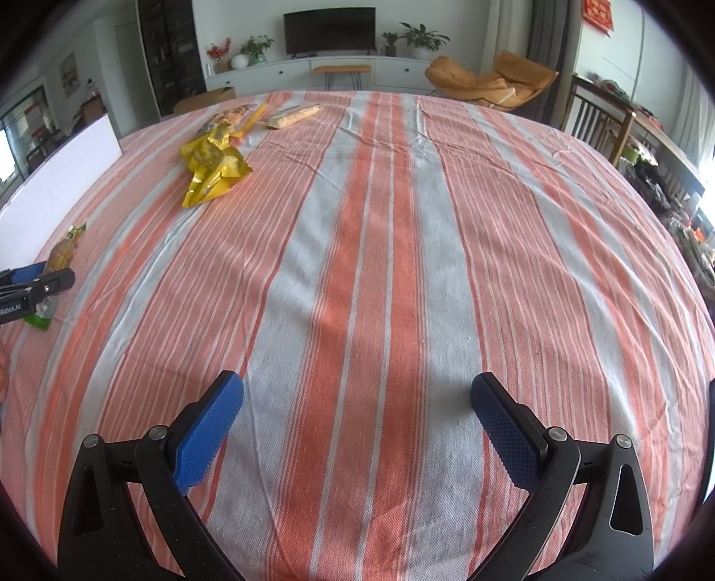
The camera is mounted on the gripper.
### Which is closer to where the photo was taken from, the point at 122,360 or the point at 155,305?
point at 122,360

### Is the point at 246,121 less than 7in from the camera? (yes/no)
No

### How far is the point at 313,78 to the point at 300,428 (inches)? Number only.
109.6

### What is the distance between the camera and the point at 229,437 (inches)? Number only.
3.8

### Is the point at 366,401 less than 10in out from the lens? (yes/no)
Yes

